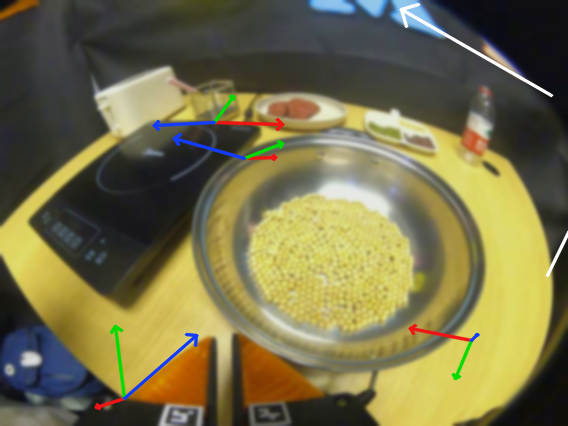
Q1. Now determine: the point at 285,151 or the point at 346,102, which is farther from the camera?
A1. The point at 346,102

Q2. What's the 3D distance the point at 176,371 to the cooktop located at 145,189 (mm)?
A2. 256mm

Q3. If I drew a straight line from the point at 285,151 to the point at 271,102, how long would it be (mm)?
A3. 347mm

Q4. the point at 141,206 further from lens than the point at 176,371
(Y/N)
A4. Y

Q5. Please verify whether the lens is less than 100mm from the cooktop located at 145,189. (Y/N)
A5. N

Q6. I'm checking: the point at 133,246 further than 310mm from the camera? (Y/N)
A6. N

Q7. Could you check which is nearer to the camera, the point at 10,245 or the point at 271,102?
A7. The point at 10,245

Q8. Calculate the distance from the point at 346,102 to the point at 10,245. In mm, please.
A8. 897mm

